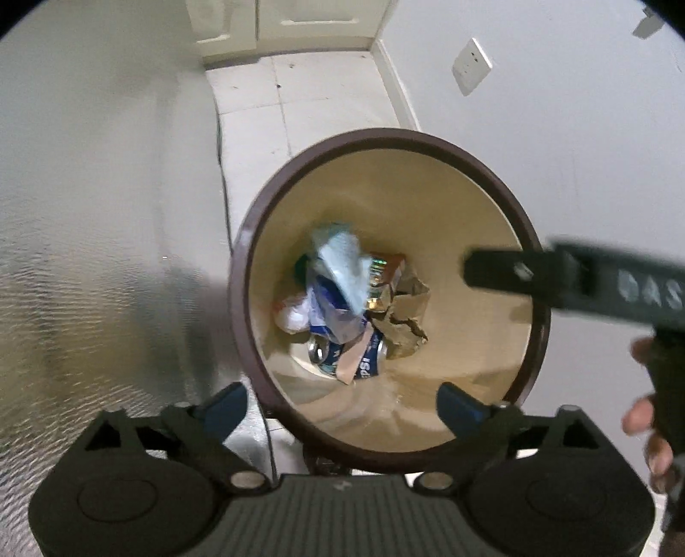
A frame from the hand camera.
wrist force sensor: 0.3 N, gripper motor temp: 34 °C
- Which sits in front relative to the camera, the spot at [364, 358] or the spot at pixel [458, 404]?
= spot at pixel [458, 404]
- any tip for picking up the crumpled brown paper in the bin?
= Pinch it gently and lift straight up so it doesn't tear or snag on the other trash.
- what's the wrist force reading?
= 0.3 N
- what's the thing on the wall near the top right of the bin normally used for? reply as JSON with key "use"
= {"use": "plugging in electrical devices to get power"}
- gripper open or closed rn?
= open
